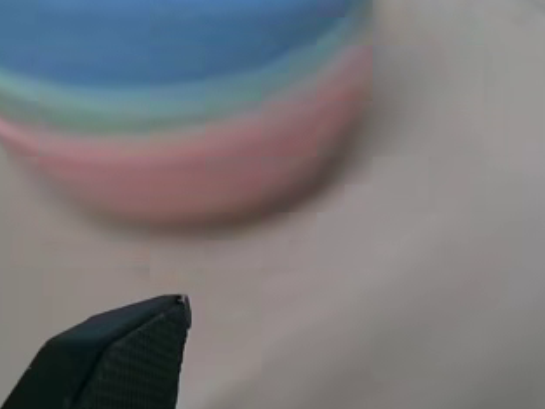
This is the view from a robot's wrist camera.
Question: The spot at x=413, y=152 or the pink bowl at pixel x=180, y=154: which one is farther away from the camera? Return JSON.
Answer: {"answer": "spot at x=413, y=152"}

